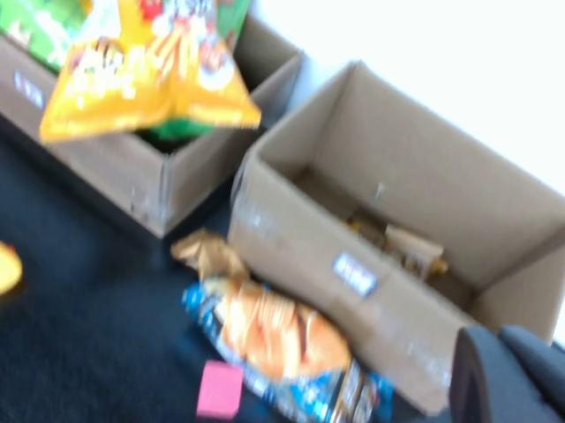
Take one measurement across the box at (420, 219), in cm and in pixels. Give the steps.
Physical size ≈ 22.7 cm
Opposite edges: (335, 322), (483, 145)
Size in pixels = √((483 − 335)² + (322 − 145)²) = 231 px
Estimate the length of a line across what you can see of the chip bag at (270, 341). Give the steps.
Physical size ≈ 8.5 cm
Opposite edges: (243, 369), (307, 306)
Size in pixels = √((307 − 243)² + (369 − 306)²) = 90 px
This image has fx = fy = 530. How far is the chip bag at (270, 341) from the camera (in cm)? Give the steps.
Distance from the camera = focal length × physical size / size in pixels = 530 × 8.5 / 90 = 50.1 cm
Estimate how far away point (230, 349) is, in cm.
49.6
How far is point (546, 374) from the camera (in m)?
0.09
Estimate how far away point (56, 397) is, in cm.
49.2
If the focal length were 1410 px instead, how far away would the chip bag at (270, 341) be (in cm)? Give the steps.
Distance from the camera = focal length × physical size / size in pixels = 1410 × 8.5 / 90 = 133.2 cm
